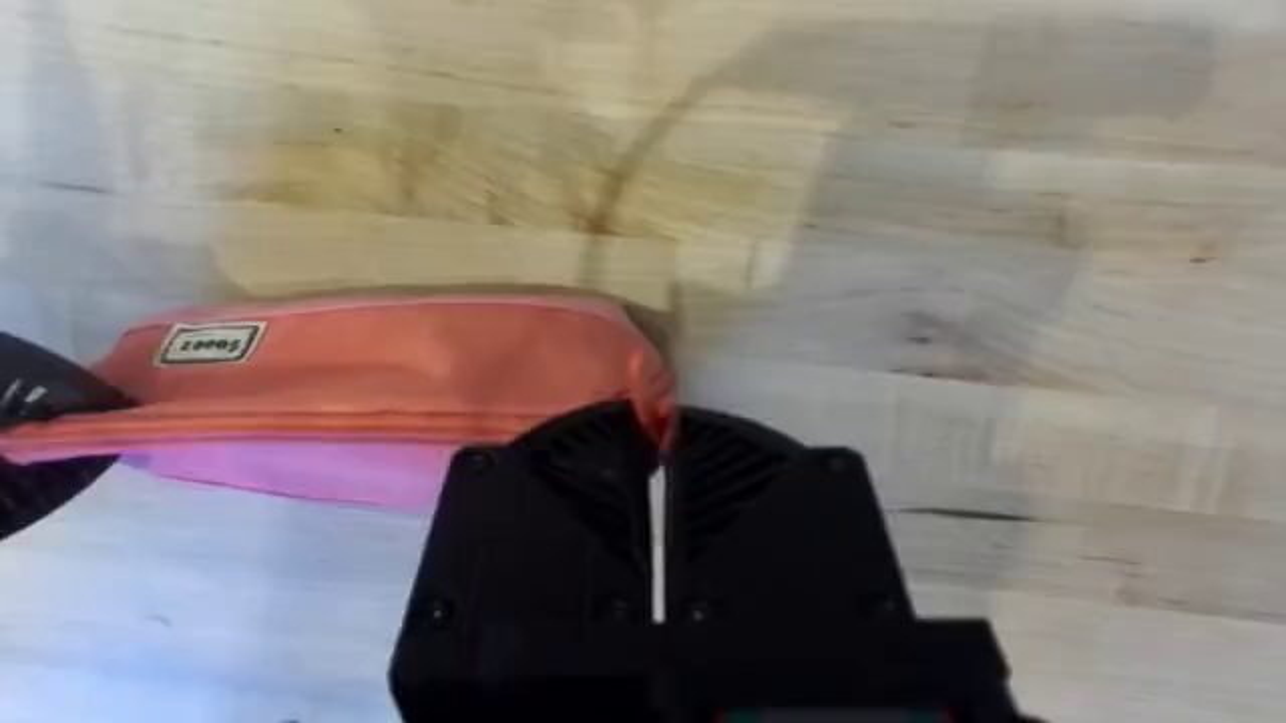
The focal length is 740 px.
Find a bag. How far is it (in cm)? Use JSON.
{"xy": [380, 372], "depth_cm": 23.6}
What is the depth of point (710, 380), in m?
0.31
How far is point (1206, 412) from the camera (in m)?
0.29
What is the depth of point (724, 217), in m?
0.29
